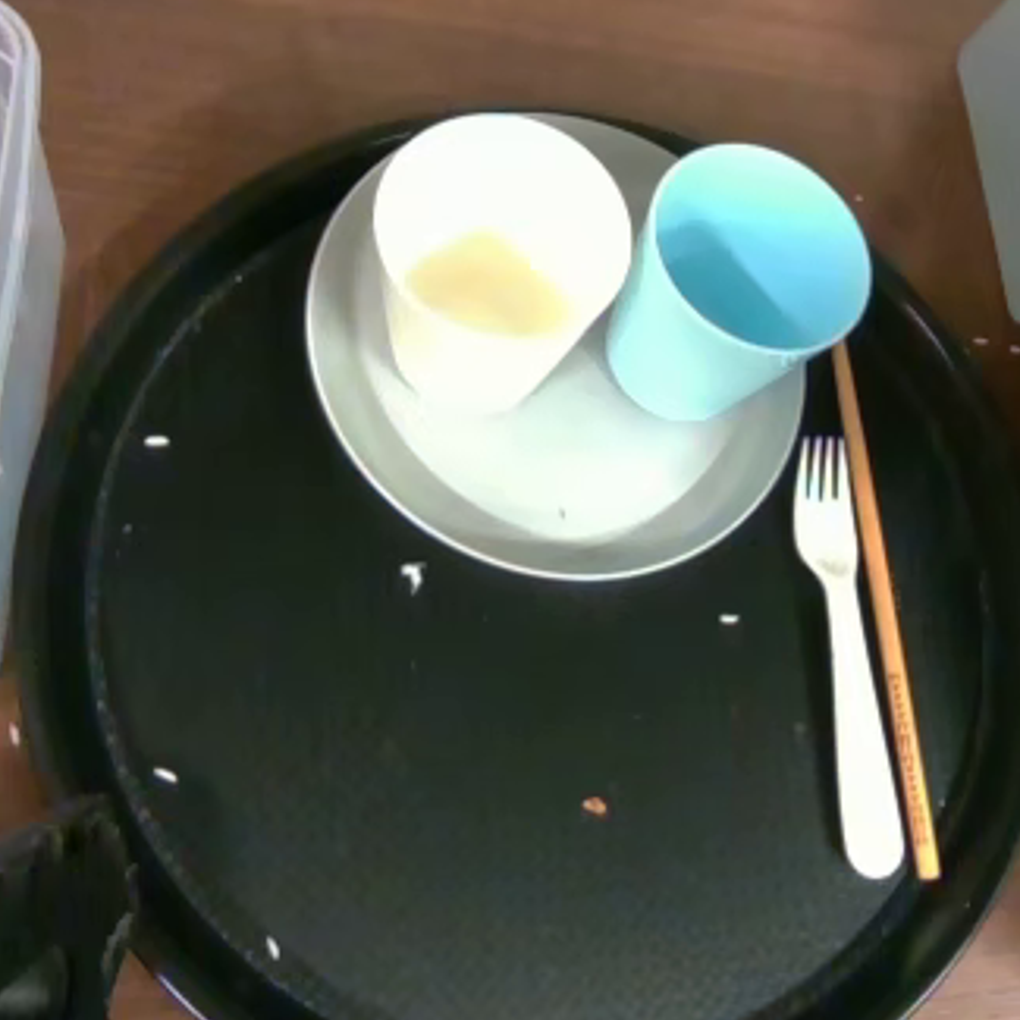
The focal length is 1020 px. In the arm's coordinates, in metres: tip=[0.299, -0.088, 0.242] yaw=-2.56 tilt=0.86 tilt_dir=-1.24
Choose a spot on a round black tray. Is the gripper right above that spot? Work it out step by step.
Round black tray: pixel (466, 786)
Going straight down, the gripper lands at: (403, 863)
Error right in the image ≈ 0.018 m
Error up in the image ≈ 0.023 m
Image right, in the arm's axes = (cos(yaw), sin(yaw)) = (cos(-2.56), sin(-2.56)) = (-0.836, -0.549)
Image up, in the arm's axes = (-sin(yaw), cos(yaw)) = (0.549, -0.836)
Move = error right × image right + error up × image up = 0.018 × (-0.836, -0.549) + 0.023 × (0.549, -0.836) = (-0.002, -0.029) m
New position = tip + move = (0.299, -0.088) + (-0.002, -0.029) = (0.297, -0.117) m
Distance to move = √((-0.002)² + (-0.029)²) = 0.029 m
Lined up (within 0.02 m)? 0.029 ≥ 0.02, so no
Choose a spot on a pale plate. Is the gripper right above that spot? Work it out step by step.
Pale plate: pixel (579, 488)
Going straight down, the gripper lands at: (403, 863)
Error right in the image ≈ 0.051 m
Error up in the image ≈ 0.129 m
Image right, in the arm's axes = (cos(yaw), sin(yaw)) = (cos(-2.56), sin(-2.56)) = (-0.836, -0.549)
Image up, in the arm's axes = (-sin(yaw), cos(yaw)) = (0.549, -0.836)
Move = error right × image right + error up × image up = 0.051 × (-0.836, -0.549) + 0.129 × (0.549, -0.836) = (0.028, -0.136) m
New position = tip + move = (0.299, -0.088) + (0.028, -0.136) = (0.327, -0.224) m
Distance to move = √(0.028² + (-0.136)²) = 0.139 m
Lined up (within 0.02 m)? 0.139 ≥ 0.02, so no
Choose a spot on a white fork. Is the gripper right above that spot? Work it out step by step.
White fork: pixel (823, 516)
Going straight down, the gripper lands at: (403, 863)
Error right in the image ≈ 0.149 m
Error up in the image ≈ 0.128 m
Image right, in the arm's axes = (cos(yaw), sin(yaw)) = (cos(-2.56), sin(-2.56)) = (-0.836, -0.549)
Image up, in the arm's axes = (-sin(yaw), cos(yaw)) = (0.549, -0.836)
Move = error right × image right + error up × image up = 0.149 × (-0.836, -0.549) + 0.128 × (0.549, -0.836) = (-0.054, -0.189) m
New position = tip + move = (0.299, -0.088) + (-0.054, -0.189) = (0.245, -0.277) m
Distance to move = √((-0.054)² + (-0.189)²) = 0.197 m
Lined up (within 0.02 m)? 0.197 ≥ 0.02, so no
